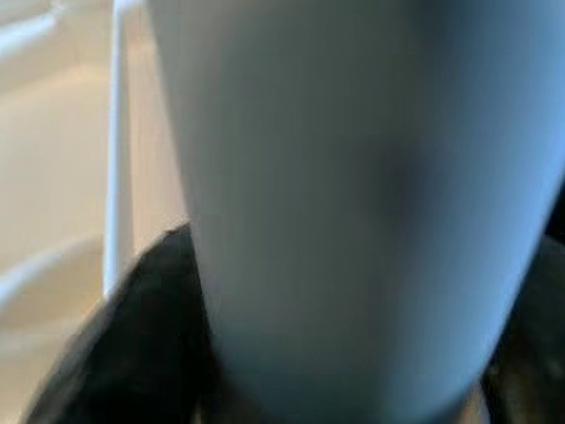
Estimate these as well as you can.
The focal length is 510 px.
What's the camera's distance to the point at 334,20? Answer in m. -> 0.045 m
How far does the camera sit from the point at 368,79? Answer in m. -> 0.047 m
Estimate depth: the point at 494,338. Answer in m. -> 0.061 m
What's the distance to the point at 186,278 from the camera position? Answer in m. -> 0.069 m
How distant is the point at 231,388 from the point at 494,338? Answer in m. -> 0.034 m
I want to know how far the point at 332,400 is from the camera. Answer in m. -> 0.060 m
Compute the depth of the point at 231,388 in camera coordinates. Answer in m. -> 0.067 m
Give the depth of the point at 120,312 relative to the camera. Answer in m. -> 0.064 m
